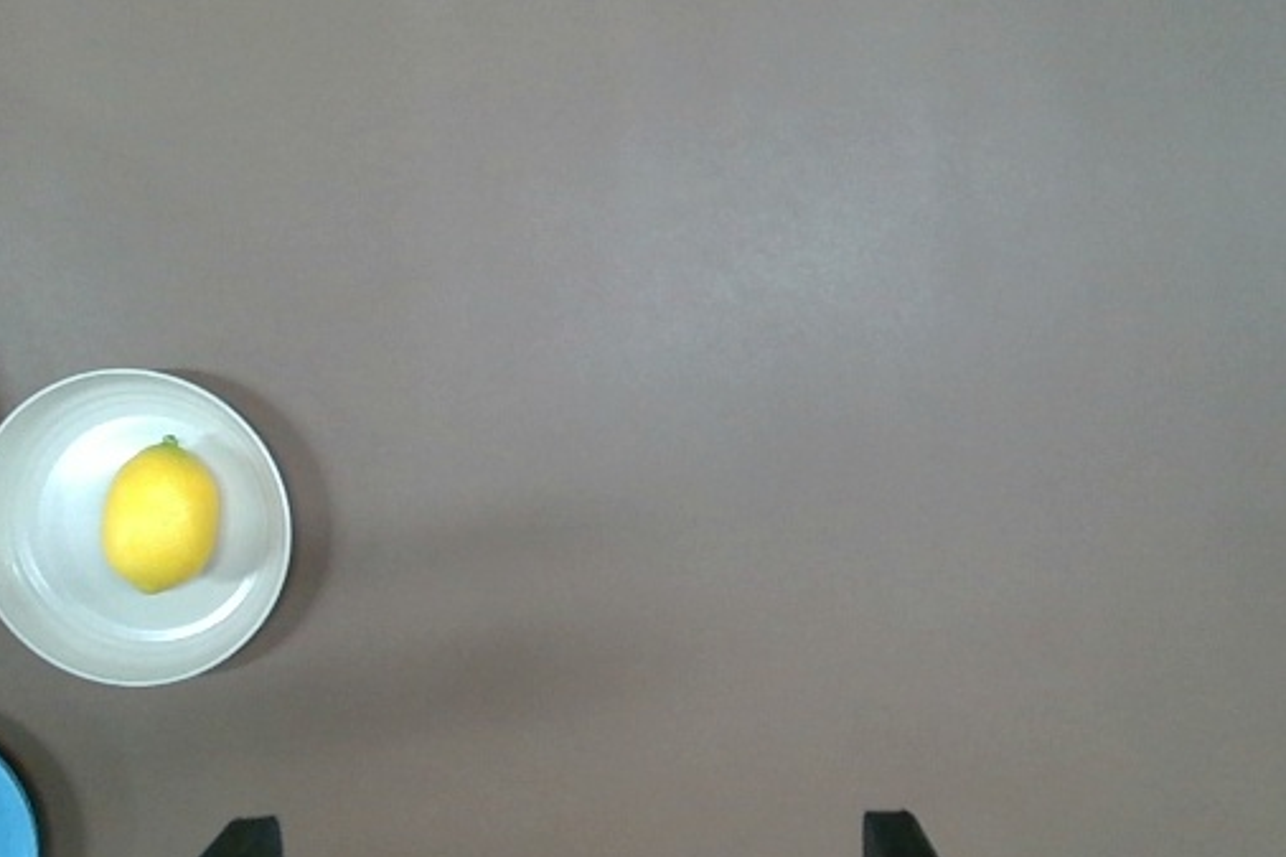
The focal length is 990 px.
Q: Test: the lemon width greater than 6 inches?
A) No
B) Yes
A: A
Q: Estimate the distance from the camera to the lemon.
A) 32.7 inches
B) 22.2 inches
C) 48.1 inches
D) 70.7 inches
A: B
